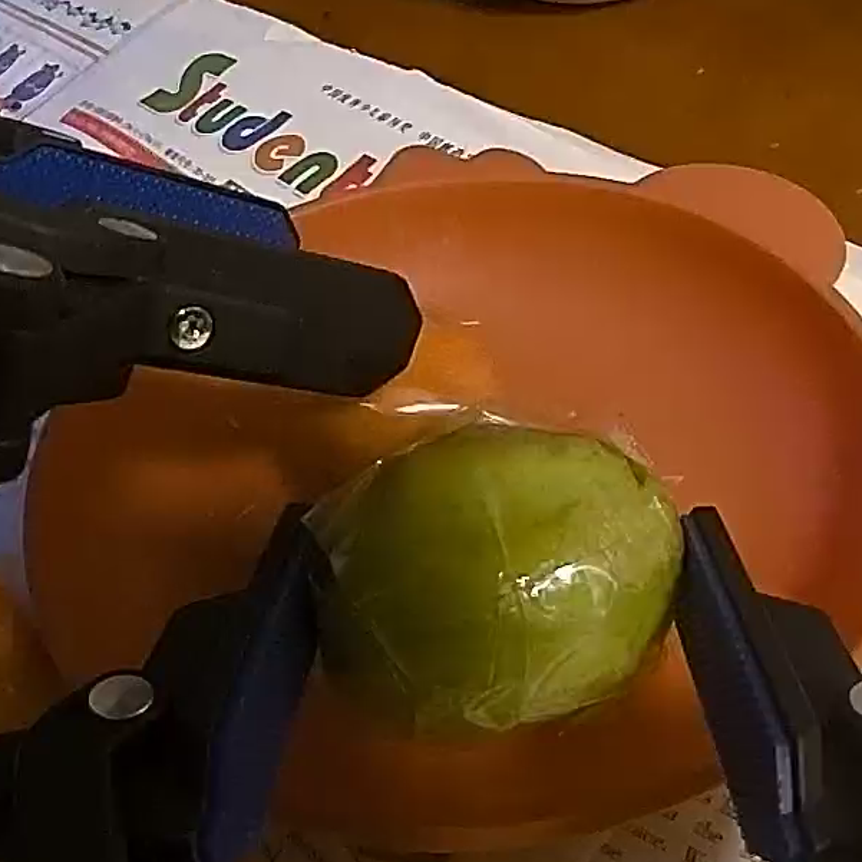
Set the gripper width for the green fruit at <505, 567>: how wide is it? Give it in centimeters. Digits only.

4.3

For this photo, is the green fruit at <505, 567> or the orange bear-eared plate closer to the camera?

green fruit

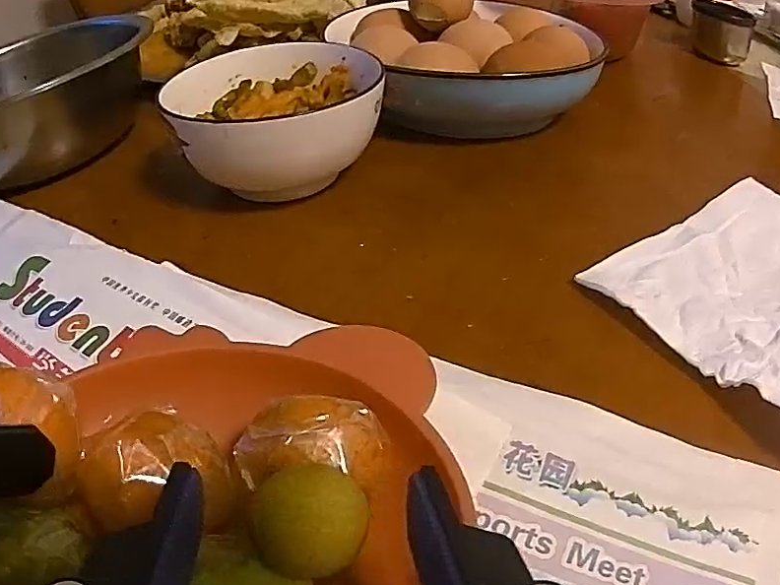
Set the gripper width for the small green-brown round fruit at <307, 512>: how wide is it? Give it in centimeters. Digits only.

2.7

